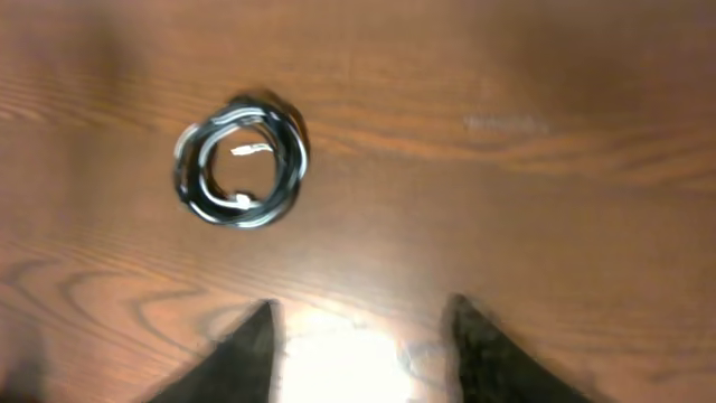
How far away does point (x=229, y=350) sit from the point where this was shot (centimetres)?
Roughly 6.8 cm from the viewpoint.

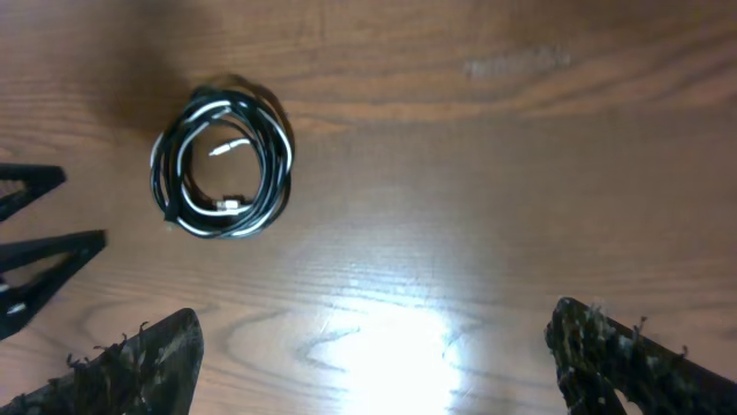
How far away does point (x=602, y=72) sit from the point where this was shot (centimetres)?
Roughly 29.1 cm from the viewpoint.

